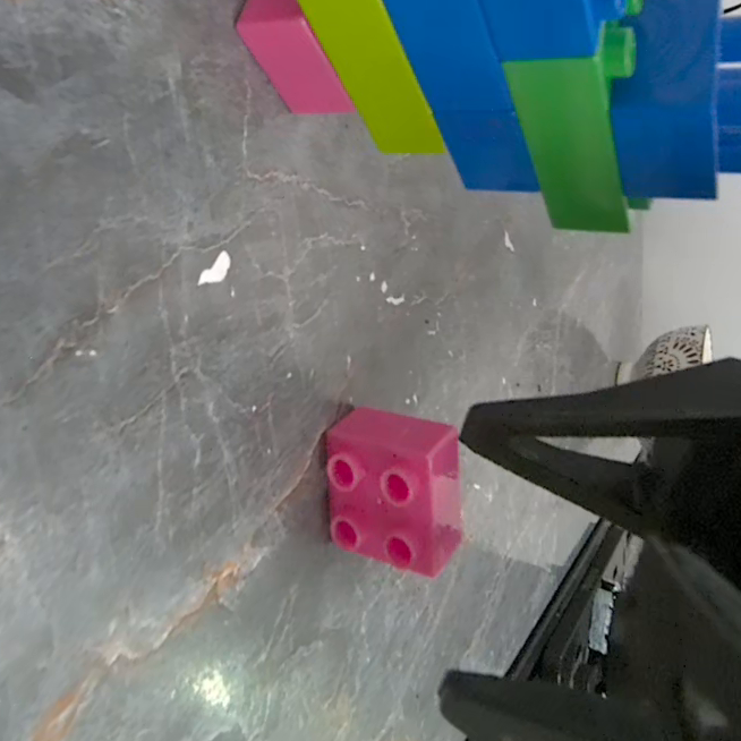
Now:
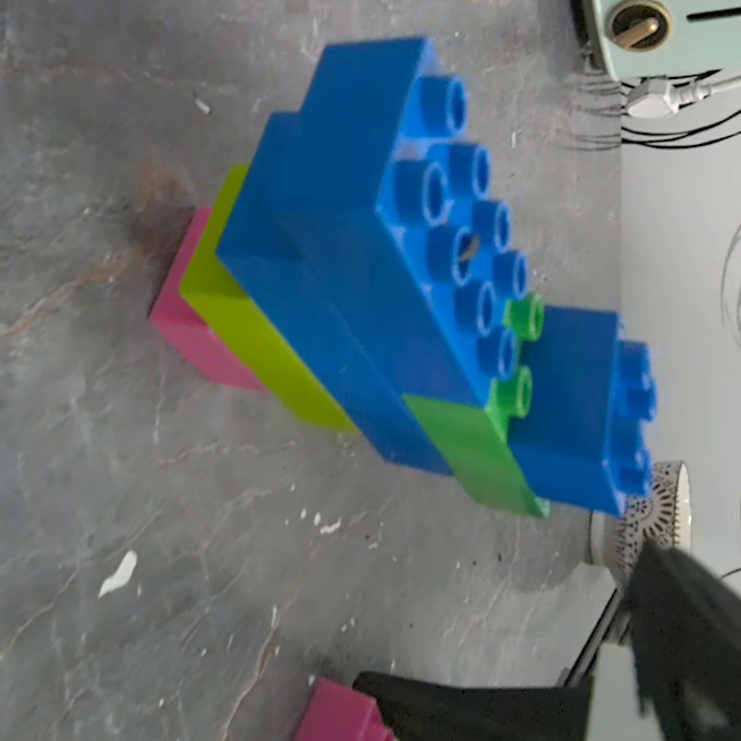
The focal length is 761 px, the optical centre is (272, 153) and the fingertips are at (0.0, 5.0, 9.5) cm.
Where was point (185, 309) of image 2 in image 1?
out of view
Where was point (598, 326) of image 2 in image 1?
[698, 0]
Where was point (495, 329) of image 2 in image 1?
out of view
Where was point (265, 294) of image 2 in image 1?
out of view
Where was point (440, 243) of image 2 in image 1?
out of view
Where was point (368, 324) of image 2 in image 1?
out of view
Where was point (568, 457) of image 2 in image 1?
[673, 115]
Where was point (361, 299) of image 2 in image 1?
out of view
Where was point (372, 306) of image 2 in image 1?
out of view
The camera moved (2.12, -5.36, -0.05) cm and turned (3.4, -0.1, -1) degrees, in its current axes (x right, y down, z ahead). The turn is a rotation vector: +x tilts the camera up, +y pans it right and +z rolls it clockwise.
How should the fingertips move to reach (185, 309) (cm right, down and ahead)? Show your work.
Same point in image 1: out of view, so can't triangulate
Depth by eye ~ 17.5 cm
Right of the camera ~ -2.0 cm
Down from the camera ~ 3.4 cm
Offset = (right, down, depth) - fingertips = (-2.0, 3.4, 17.5) - (0.0, 5.0, 9.5) = (-2.0, -1.6, 8.0) cm
Between the fingers? no
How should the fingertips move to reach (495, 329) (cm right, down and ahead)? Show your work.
Same point in image 1: out of view, so can't triangulate
Depth by eye ~ 14.2 cm
Right of the camera ~ 4.2 cm
Down from the camera ~ 3.1 cm
Offset = (right, down, depth) - fingertips = (4.2, 3.1, 14.2) - (0.0, 5.0, 9.5) = (4.2, -1.9, 4.7) cm
Between the fingers? no
